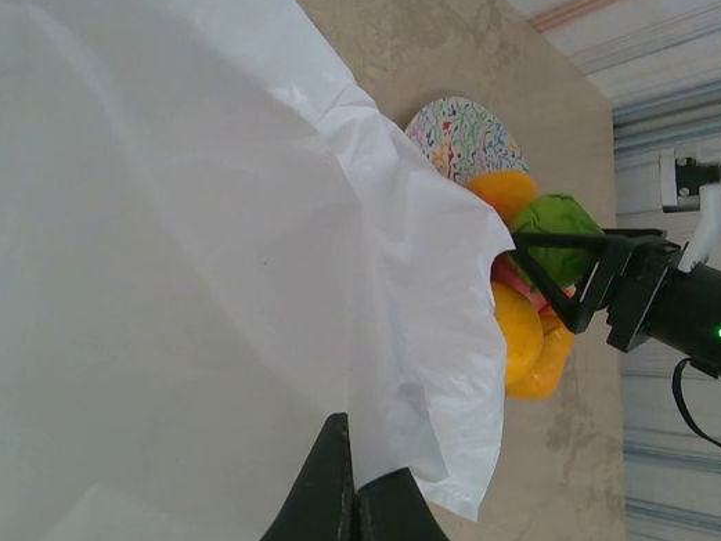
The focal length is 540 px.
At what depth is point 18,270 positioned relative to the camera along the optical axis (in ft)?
0.738

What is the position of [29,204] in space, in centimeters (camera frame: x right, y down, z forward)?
(-14.5, -2.9, 23.0)

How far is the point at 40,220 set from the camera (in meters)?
0.233

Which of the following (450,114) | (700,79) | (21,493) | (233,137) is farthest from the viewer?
(700,79)

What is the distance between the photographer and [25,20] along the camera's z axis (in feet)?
0.761

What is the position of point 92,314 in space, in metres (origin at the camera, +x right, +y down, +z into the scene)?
(-0.124, 0.020, 0.245)

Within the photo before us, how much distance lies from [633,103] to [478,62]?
380 millimetres

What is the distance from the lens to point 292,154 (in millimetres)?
300

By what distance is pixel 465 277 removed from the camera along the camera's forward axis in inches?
9.43

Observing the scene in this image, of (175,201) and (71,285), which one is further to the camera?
(175,201)

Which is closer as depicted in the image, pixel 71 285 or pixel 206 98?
pixel 71 285

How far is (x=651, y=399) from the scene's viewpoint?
752 millimetres

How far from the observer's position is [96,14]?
25.0 centimetres

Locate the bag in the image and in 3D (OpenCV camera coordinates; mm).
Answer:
(118, 270), at (-116, 0, 256)

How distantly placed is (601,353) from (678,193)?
39.2 cm

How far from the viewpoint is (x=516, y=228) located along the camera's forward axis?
1.302ft

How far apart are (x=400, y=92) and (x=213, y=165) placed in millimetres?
201

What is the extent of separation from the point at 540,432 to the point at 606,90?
491mm
